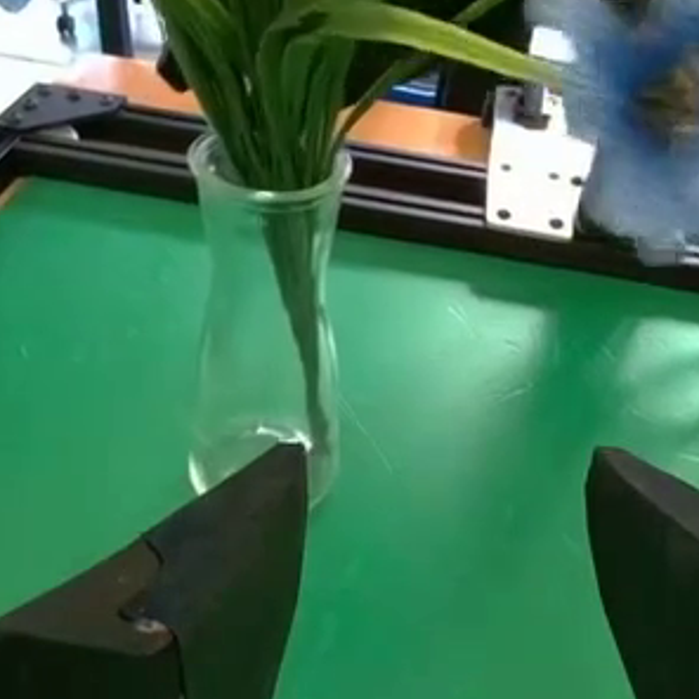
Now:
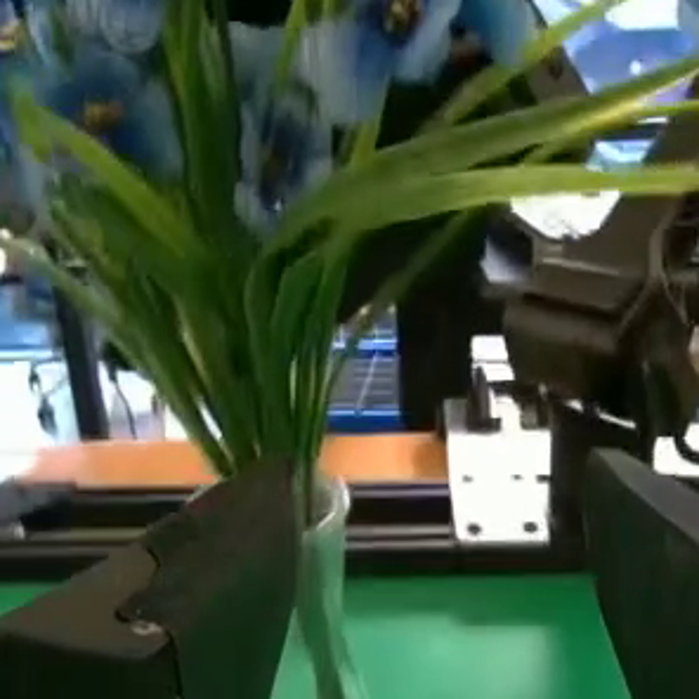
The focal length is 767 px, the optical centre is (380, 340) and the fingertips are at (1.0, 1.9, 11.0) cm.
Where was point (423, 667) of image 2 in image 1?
[433, 324]
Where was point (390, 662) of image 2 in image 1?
[406, 313]
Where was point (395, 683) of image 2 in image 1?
[408, 330]
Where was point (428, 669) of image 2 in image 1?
[438, 327]
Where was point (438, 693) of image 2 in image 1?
[444, 350]
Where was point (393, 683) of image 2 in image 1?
[406, 330]
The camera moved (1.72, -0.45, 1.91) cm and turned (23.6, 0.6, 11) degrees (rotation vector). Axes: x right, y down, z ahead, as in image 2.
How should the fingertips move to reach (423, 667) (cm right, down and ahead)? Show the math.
Match in image 1: (433, 324)
Lens distortion: small
Corrected for the turn = (433, 324) rotated by (-23.6, -0.6, -11) degrees = (457, 644)
Shift in x = 457 − 423 = 34 px
Pixels from centre = 457 − 380 = 77 px
Depth = (focal length × move right − pixels from centre × move ahead) ÷ shift = (767 × 1.72 − 77 × 1.91) ÷ 34 = (1319.24 − 147.07) ÷ 34 = 1172.17 ÷ 34 = 34.5 cm
Right of the camera = (x − centre x) × depth ÷ focal length = (423 − 380) × 34.5 ÷ 767 = 1.9 cm
Down from the camera = (y − centre y) × depth ÷ focal length = (667 − 340) × 34.5 ÷ 767 = 14.7 cm
Offset = (right, down, depth) − fingertips = (1.9, 14.7, 34.5) − (1.0, 1.9, 11.0) = (0.9, 12.8, 23.5) cm
Between the fingers? no
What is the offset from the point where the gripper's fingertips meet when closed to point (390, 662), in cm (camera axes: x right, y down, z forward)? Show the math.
Match in image 1: (406, 313)
Lens distortion: small
Corrected for the turn = (406, 313) rotated by (-23.6, -0.6, -11) degrees = (426, 637)
Shift in x = 426 − 390 = 36 px
Pixels from centre = 426 − 380 = 46 px
Depth = (focal length × move right − pixels from centre × move ahead) ÷ shift = (767 × 1.72 − 46 × 1.91) ÷ 36 = (1319.24 − 87.86) ÷ 36 = 1231.38 ÷ 36 = 34.2 cm
Right of the camera = (x − centre x) × depth ÷ focal length = (390 − 380) × 34.2 ÷ 767 = 0.4 cm
Down from the camera = (y − centre y) × depth ÷ focal length = (662 − 340) × 34.2 ÷ 767 = 14.4 cm
Offset = (right, down, depth) − fingertips = (0.4, 14.4, 34.2) − (1.0, 1.9, 11.0) = (-0.6, 12.5, 23.2) cm
Between the fingers? no
